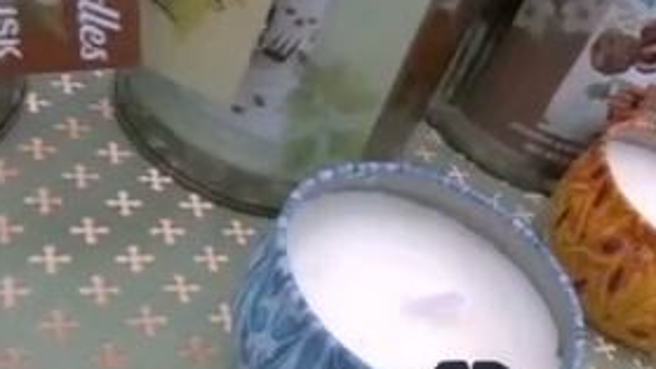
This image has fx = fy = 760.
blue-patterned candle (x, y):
(405, 306)
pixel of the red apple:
No red apple in view
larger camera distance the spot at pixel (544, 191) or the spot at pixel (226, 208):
The spot at pixel (544, 191)
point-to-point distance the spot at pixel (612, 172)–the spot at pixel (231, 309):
0.100 m
